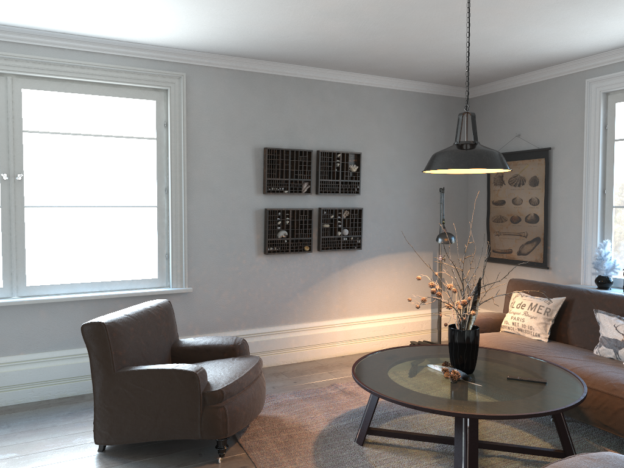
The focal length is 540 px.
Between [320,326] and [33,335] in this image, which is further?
[320,326]

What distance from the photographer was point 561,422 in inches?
119

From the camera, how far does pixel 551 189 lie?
505cm

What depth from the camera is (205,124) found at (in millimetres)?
4601

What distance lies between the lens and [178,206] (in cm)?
451

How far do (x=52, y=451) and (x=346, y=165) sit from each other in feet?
11.1

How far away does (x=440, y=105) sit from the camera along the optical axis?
19.0 ft

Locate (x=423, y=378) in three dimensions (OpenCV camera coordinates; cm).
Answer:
(64, 84, 307)

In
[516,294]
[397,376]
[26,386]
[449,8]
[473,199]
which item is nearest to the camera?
[397,376]

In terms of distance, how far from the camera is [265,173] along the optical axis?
4.80m

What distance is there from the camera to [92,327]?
3159mm

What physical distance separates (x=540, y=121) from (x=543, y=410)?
11.0 feet

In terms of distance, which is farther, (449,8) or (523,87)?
(523,87)

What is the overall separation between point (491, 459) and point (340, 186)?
2.83 m

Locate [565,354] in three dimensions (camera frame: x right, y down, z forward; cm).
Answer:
(174, 86, 371)

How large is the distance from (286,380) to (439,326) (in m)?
1.45

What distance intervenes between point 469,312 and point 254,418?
1452mm

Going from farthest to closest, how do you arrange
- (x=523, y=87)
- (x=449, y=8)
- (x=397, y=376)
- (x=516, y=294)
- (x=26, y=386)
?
1. (x=523, y=87)
2. (x=516, y=294)
3. (x=26, y=386)
4. (x=449, y=8)
5. (x=397, y=376)

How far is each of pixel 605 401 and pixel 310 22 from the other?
3060 millimetres

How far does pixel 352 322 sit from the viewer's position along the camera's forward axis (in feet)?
17.5

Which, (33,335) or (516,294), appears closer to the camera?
(33,335)

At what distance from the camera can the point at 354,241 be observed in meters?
5.28

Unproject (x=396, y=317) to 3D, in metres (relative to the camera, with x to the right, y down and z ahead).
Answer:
(0.87, 0.90, 5.60)
